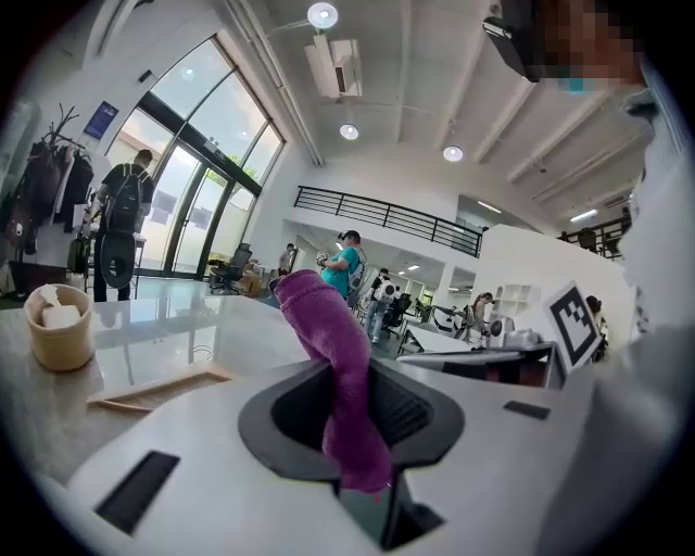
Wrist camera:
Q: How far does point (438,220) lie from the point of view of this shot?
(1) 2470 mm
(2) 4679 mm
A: (2) 4679 mm
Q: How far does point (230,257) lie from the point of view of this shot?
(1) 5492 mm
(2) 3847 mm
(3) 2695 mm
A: (2) 3847 mm
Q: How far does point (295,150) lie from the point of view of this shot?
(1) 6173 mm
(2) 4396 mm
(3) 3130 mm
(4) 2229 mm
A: (2) 4396 mm
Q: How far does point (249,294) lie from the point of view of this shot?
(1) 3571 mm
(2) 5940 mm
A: (1) 3571 mm
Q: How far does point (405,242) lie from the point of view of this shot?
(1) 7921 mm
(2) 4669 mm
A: (2) 4669 mm
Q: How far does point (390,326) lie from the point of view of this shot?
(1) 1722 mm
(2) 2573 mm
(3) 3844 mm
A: (3) 3844 mm
